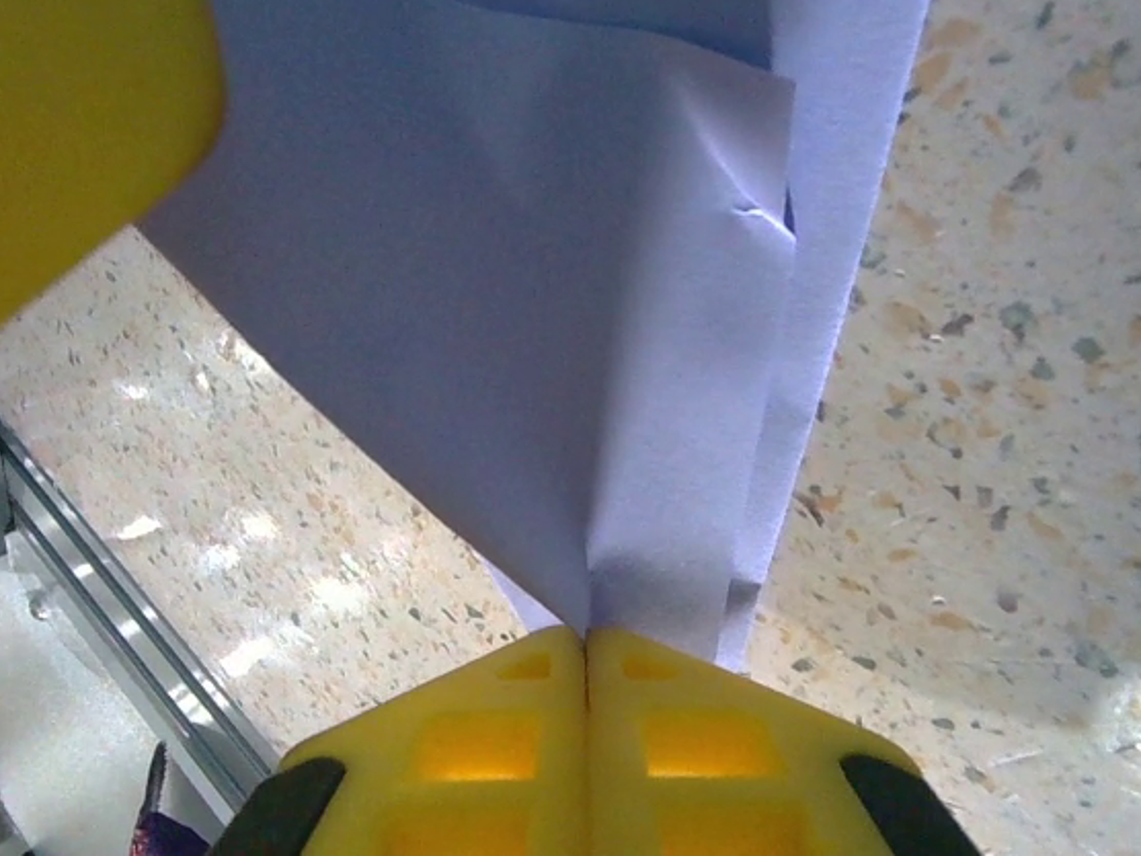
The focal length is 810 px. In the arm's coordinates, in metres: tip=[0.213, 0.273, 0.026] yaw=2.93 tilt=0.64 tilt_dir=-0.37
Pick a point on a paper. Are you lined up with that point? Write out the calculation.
Paper: at (503, 183)
Spot straight below the gripper: (652, 609)
Error right in the picture: about -0.023 m
Error up in the picture: about 0.052 m
Picture right, in the arm's axes = (cos(yaw), sin(yaw)) = (cos(2.93), sin(2.93)) = (-0.978, 0.210)
Picture up, in the arm's axes = (-sin(yaw), cos(yaw)) = (-0.210, -0.978)
Move = error right * picture right + error up * picture up = -0.023 * (-0.978, 0.210) + 0.052 * (-0.210, -0.978) = (0.012, -0.056) m
Goal = tip + move = (0.213, 0.273) + (0.012, -0.056) = (0.225, 0.217) m
Distance to move = sqrt(0.012^2 + (-0.056)^2) = 0.057 m
Lined up (within 0.02 m)? 0.057 >= 0.02, so no
